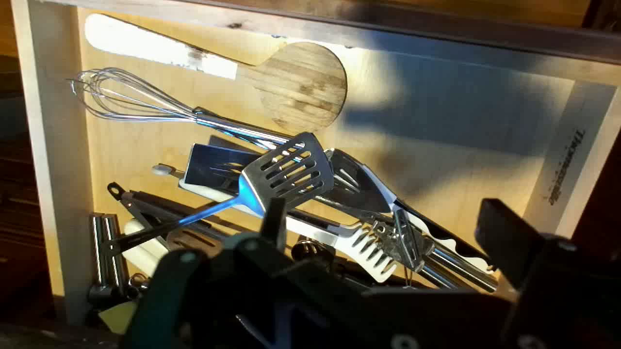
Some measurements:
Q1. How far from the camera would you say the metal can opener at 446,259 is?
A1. 44.9 centimeters.

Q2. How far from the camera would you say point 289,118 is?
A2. 42.0 centimeters.

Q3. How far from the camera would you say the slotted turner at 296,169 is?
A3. 41.9 centimeters.

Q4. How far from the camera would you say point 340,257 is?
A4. 45.8 centimeters.

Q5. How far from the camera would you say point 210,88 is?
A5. 42.3 centimeters.

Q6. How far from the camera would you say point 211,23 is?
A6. 36.0 centimeters.

